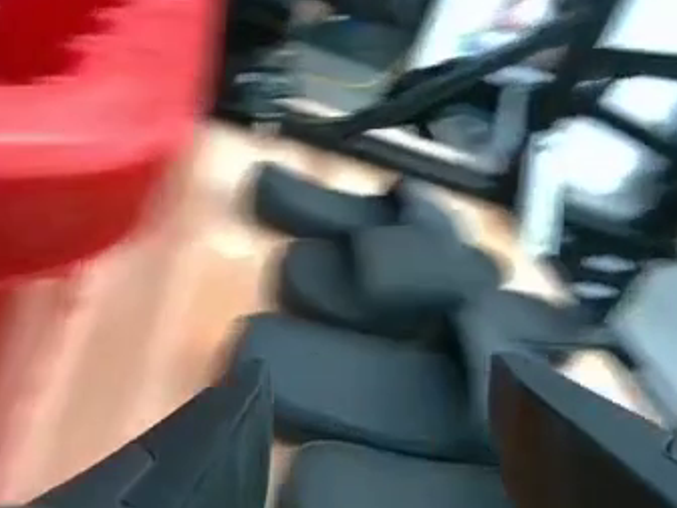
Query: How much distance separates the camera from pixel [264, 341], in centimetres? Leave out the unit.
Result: 36.1
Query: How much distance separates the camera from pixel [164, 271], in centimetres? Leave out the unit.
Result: 43.6
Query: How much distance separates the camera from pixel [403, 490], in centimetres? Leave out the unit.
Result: 30.4
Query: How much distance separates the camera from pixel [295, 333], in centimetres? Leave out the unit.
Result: 37.9
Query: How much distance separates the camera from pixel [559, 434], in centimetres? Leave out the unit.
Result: 8.0
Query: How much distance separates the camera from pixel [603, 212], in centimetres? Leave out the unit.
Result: 89.6
